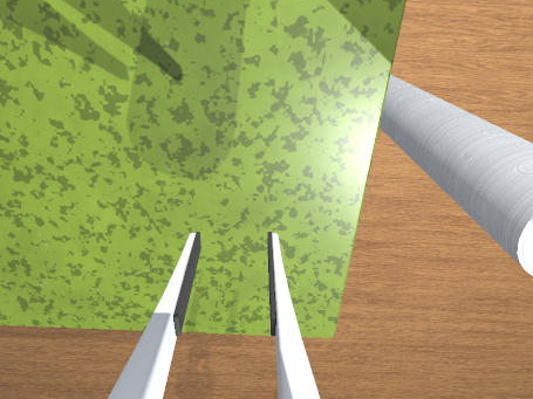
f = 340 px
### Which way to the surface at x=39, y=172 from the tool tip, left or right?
Left.

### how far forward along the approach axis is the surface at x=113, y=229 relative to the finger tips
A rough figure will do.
About 11 cm.

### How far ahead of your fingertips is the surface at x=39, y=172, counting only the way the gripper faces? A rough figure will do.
About 11 cm.

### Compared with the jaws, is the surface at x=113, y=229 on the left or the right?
Left.

